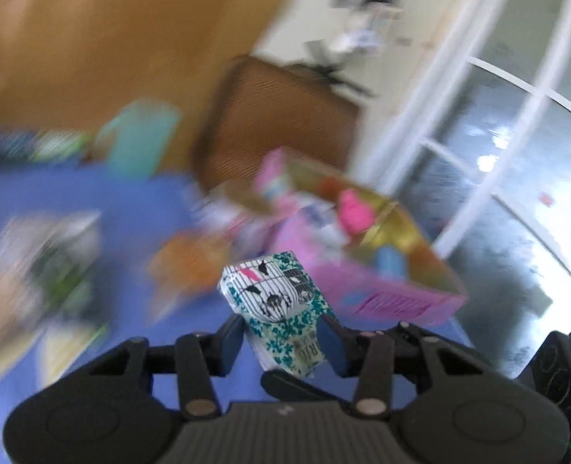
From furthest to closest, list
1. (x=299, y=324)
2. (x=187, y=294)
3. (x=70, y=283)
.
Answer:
(x=187, y=294) → (x=70, y=283) → (x=299, y=324)

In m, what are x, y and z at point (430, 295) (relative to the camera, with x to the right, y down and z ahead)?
(0.188, 0.080, 0.327)

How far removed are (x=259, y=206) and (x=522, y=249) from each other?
521 millimetres

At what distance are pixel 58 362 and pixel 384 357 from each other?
0.209 m

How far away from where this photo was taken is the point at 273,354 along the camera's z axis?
0.139 meters

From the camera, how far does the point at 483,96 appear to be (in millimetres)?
515

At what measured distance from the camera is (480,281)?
1.641 ft

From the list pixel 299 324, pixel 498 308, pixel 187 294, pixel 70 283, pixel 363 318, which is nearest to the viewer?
pixel 299 324

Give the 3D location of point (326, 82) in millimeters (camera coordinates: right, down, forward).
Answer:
(83, -312, 528)

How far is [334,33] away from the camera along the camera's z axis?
46.2 centimetres

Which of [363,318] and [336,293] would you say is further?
[363,318]

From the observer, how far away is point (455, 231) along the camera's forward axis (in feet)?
1.782

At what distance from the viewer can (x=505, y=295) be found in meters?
0.446

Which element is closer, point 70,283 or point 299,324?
point 299,324

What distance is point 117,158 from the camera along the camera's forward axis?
35.5cm

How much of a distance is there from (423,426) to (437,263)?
0.475 metres

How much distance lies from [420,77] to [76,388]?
82.5 centimetres

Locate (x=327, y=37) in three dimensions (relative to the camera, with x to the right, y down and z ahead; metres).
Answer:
(0.082, -0.385, 0.462)

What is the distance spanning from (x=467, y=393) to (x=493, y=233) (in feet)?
1.931

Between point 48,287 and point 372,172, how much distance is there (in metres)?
0.745

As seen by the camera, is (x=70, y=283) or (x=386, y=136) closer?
(x=70, y=283)

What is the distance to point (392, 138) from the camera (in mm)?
689

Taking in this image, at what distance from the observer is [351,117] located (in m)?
0.588
